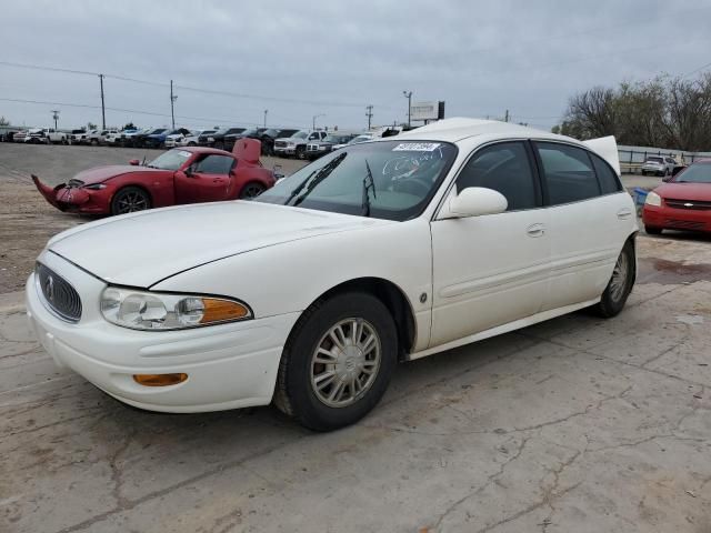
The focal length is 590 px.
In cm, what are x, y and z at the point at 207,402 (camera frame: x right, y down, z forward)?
(-65, 59, 259)

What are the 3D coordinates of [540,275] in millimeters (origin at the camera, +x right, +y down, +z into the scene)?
(1238, 63, 3973)

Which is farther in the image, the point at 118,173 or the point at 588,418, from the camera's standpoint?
the point at 118,173

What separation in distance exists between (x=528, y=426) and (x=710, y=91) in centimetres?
7708

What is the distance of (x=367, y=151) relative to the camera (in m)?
4.14

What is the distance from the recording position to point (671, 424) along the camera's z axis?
3203 millimetres

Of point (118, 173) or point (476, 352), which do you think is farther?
point (118, 173)

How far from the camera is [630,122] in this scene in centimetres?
7244

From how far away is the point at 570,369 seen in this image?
13.0ft

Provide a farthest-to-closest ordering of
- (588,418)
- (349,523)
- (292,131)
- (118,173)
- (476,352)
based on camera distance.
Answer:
(292,131), (118,173), (476,352), (588,418), (349,523)

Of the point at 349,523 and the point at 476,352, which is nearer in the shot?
the point at 349,523

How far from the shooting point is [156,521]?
7.64ft

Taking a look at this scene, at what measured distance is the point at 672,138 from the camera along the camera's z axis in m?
71.7

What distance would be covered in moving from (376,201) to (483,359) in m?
1.41

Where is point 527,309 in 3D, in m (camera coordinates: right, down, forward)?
(1.15, 0.29, 3.98)

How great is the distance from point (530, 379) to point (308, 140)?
113 ft

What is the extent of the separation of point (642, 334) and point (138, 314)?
3.91 m

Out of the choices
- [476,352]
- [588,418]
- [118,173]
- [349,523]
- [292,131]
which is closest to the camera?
[349,523]

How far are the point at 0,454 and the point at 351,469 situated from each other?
5.40ft

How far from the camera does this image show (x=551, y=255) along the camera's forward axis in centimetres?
405

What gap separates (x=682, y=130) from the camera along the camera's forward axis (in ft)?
229

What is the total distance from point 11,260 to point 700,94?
77030 millimetres

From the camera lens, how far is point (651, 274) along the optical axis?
706 centimetres
